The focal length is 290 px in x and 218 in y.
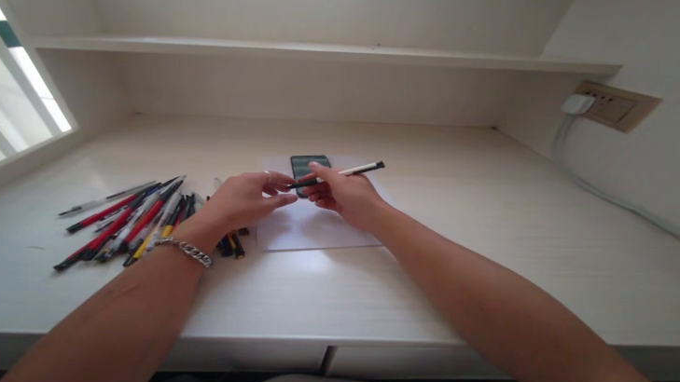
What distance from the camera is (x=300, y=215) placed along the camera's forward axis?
425mm

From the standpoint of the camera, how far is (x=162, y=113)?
0.748m

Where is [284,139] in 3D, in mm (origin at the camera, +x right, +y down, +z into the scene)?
(-173, -213, 874)

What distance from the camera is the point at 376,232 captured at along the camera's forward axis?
13.67 inches

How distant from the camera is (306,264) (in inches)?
13.56

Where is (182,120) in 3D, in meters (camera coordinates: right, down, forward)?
(-0.451, -0.268, 0.774)

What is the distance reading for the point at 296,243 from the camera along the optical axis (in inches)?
14.58

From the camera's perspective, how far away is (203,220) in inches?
11.24

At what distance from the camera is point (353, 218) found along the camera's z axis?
1.186ft

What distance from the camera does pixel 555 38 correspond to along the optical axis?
2.140 feet

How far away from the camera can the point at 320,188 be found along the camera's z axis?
401mm

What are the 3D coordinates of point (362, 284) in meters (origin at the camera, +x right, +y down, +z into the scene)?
(0.023, 0.135, 0.333)
